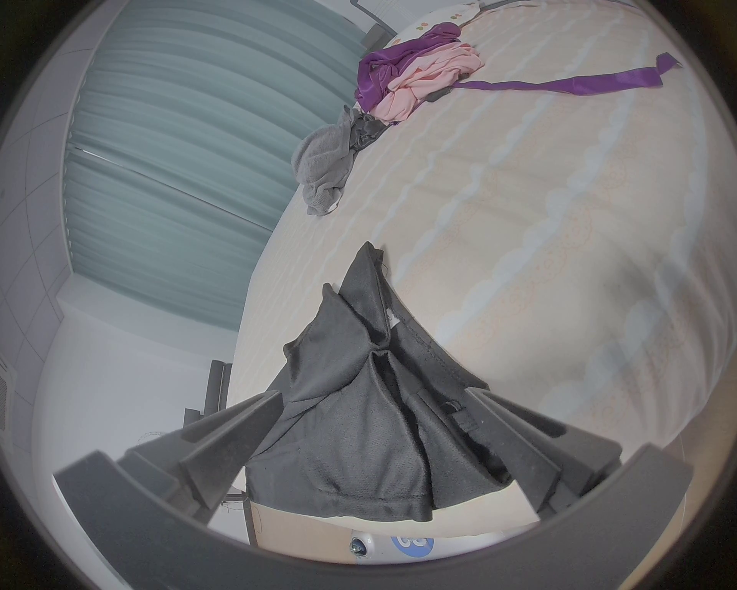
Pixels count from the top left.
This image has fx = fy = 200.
How far into the scene is the spot at pixel (190,356), counting from the camera? Answer in centimeters. Roughly is fine.
~183 cm
Figure out whether the spot at pixel (189,279) or the spot at pixel (442,420) is nearer the camera.
The spot at pixel (442,420)
How far back from the lens is the spot at pixel (365,385)? Answer in centimeters. Roughly is fine.
~15 cm
Next: depth of the spot at pixel (194,220) minus depth of the spot at pixel (301,341). Answer in centimeters. Roughly is fine.
~104 cm
What's the distance from my viewpoint to the spot at pixel (473,370)? Answer in centimeters. Roughly is fine.
~11 cm
Between the spot at pixel (194,220) and the spot at pixel (189,279), what's the distance? Answer in centimeters. Roughly is fine.
~70 cm
how far the spot at pixel (473,370) from the spot at pixel (190,356)
Answer in centimeters. Roughly is fine.
~287 cm
